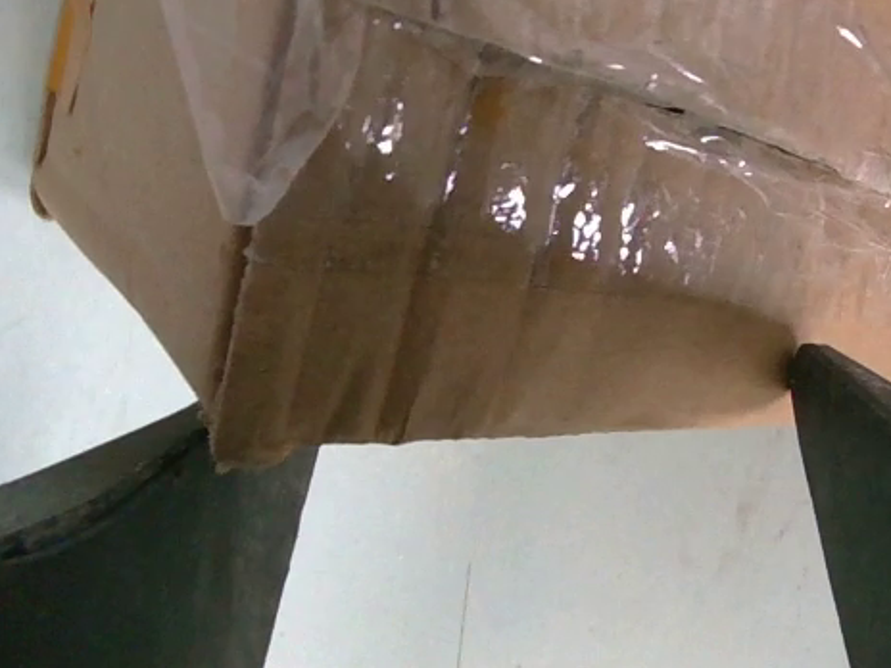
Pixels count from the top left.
> Measure how far the box at pixel (555, 87) is from the gripper's fingertips. I need it in meters.
0.066
